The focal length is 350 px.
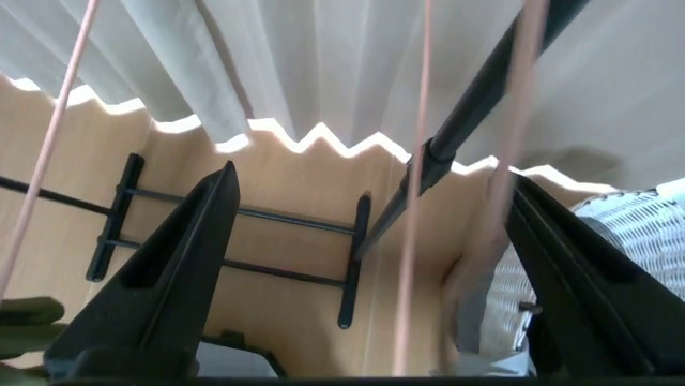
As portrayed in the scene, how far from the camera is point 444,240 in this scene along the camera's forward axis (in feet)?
3.57

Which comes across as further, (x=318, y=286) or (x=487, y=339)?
(x=318, y=286)

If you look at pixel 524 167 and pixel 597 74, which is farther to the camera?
pixel 524 167

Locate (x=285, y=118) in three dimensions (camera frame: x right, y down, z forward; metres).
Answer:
(-0.170, -0.222, 1.019)

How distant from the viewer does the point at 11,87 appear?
1160 mm

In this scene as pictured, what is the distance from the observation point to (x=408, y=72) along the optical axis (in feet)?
2.46

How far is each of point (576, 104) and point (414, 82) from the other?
0.35m

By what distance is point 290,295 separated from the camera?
101.8cm

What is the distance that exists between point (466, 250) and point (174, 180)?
3.112 feet

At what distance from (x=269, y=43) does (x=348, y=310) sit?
0.72 m

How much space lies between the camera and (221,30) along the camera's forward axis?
0.73 meters

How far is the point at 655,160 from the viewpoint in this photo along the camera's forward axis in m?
0.92

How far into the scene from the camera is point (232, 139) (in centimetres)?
114.3

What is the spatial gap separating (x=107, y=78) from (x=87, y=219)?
43.4 centimetres

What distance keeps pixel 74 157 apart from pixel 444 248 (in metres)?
1.23

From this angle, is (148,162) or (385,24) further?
(148,162)

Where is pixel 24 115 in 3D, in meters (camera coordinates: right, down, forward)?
(-1.073, -0.264, 1.143)

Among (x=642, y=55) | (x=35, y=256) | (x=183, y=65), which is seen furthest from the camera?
(x=35, y=256)

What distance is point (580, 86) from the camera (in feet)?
2.25

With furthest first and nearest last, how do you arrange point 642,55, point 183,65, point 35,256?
point 35,256 → point 183,65 → point 642,55

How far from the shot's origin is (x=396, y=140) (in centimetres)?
108.1

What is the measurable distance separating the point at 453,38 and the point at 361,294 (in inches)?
28.35

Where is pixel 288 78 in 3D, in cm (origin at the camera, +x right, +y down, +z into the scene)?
(-13.2, -27.8, 83.6)
